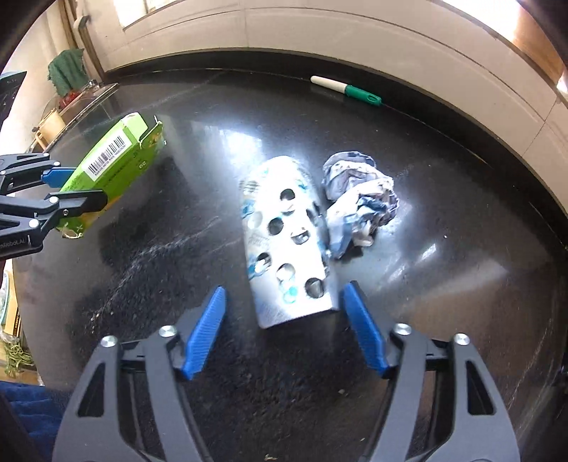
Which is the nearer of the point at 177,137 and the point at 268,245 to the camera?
the point at 268,245

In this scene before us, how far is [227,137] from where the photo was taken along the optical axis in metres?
0.186

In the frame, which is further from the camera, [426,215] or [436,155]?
[436,155]

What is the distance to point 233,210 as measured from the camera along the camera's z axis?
0.148 metres

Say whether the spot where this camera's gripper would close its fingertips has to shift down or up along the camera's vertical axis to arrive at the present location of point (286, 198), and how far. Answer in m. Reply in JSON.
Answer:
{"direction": "up", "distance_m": 0.056}

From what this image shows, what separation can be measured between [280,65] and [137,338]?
0.352m

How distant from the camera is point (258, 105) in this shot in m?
0.214

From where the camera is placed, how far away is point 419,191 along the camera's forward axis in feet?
0.510

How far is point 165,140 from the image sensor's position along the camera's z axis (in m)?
0.192

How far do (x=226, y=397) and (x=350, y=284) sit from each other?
0.095 m

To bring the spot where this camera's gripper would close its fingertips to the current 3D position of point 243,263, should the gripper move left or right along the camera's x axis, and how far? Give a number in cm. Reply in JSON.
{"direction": "left", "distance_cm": 2.7}

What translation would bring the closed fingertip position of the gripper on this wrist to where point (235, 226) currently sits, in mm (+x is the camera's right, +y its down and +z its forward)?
(-34, -41, 13)

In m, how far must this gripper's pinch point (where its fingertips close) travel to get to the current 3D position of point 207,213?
0.078

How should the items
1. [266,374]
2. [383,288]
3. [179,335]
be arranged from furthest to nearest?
[383,288] > [266,374] > [179,335]

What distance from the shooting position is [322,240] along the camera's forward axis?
11.6 centimetres

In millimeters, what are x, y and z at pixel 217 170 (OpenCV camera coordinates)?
(-56, -51, 166)

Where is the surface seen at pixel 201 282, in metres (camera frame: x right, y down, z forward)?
(-0.051, 0.030, 0.124)

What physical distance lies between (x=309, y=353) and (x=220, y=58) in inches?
16.49

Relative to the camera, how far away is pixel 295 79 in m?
0.250

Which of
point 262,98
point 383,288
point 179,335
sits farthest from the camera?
point 262,98

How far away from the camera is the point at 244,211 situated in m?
0.133

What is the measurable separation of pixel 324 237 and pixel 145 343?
10.1 cm

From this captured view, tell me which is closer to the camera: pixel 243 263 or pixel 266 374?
pixel 266 374

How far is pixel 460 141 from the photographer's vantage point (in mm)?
190

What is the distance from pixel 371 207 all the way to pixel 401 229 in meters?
0.049

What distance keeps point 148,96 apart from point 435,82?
1.413ft

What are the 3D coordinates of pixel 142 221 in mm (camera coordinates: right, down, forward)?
(-114, -10, 145)
